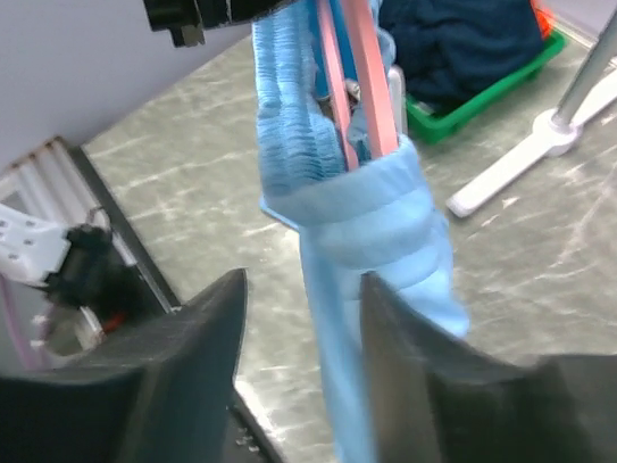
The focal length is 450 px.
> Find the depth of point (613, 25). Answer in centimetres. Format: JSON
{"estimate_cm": 43.0}
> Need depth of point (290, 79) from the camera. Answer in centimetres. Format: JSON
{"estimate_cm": 20.8}
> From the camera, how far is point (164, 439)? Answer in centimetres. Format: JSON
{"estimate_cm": 7.6}
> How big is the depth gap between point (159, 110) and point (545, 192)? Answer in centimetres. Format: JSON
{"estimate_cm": 14.9}
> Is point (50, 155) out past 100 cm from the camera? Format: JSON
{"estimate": false}
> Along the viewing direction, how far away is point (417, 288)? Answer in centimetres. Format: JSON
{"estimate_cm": 16.2}
